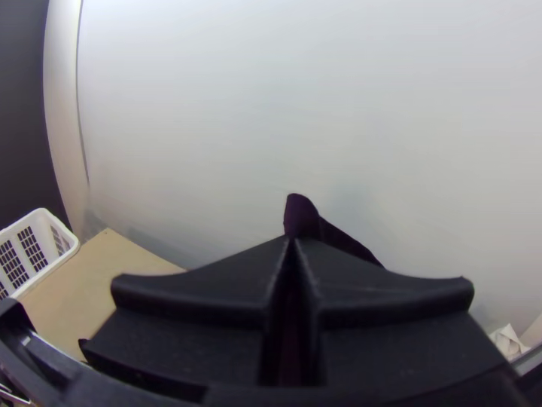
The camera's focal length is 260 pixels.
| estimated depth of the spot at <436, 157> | 42 cm. |
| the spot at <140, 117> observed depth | 67 cm. |
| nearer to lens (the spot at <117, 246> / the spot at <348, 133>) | The spot at <348, 133>. |
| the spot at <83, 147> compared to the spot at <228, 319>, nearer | The spot at <228, 319>. |
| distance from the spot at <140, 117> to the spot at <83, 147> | 49 cm. |
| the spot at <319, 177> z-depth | 54 cm. |
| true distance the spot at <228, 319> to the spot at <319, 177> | 52 cm. |
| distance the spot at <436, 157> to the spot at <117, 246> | 88 cm. |
